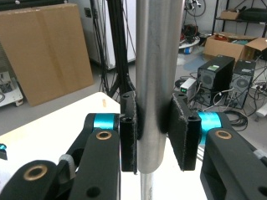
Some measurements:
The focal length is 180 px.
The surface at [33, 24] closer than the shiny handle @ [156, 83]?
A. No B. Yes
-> A. No
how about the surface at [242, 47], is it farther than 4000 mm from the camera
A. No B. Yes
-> A. No
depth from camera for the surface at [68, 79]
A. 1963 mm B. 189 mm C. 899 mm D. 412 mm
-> A. 1963 mm
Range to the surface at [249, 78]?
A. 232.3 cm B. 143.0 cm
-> B. 143.0 cm
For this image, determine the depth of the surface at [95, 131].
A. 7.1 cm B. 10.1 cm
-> A. 7.1 cm
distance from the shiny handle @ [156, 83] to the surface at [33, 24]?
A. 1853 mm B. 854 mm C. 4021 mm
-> A. 1853 mm
